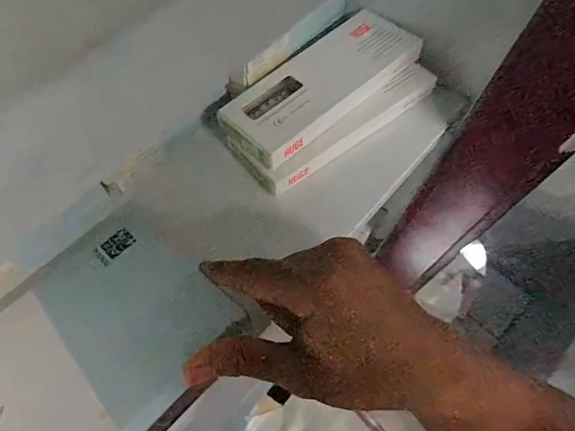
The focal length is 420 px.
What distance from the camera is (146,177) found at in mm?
347

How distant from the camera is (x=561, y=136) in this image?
33.5 cm

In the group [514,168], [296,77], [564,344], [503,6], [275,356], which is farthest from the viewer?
[564,344]

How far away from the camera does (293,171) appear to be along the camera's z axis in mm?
336

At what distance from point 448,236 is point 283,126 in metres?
0.26

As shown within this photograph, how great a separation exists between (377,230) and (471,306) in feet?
3.27

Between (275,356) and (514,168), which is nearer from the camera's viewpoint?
(275,356)

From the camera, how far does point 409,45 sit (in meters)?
0.37

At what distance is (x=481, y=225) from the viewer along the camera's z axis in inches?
17.90

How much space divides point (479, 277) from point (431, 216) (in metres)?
1.01

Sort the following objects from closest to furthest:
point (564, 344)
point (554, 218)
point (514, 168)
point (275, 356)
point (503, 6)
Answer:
point (275, 356) < point (503, 6) < point (514, 168) < point (564, 344) < point (554, 218)

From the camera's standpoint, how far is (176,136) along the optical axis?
0.36 metres

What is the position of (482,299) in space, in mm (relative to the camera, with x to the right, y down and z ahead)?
(600, 264, 1426)

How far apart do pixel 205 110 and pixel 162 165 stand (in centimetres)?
6.4

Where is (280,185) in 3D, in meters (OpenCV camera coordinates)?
(-0.008, -0.024, 0.335)

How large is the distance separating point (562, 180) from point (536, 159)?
0.83 metres

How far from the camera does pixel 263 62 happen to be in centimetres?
35.0

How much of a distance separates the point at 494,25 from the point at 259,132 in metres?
0.18

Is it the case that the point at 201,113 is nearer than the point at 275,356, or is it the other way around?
the point at 275,356

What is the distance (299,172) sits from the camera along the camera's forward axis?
33.9 cm

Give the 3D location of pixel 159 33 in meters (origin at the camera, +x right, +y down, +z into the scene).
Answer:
(-0.111, -0.158, 0.344)

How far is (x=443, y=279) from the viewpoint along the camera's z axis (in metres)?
1.47

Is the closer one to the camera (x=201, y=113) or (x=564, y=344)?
(x=201, y=113)
